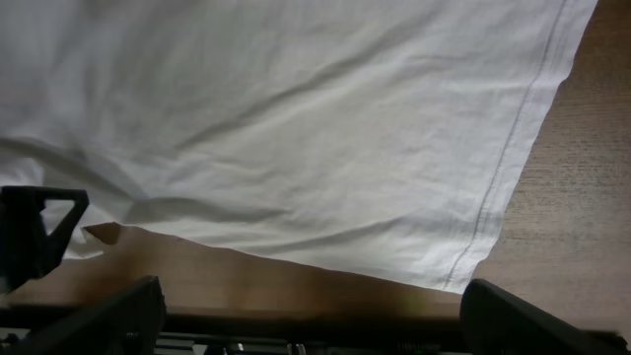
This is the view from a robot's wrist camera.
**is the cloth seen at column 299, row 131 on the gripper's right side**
No.

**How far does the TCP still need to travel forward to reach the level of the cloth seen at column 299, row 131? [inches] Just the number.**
7.7

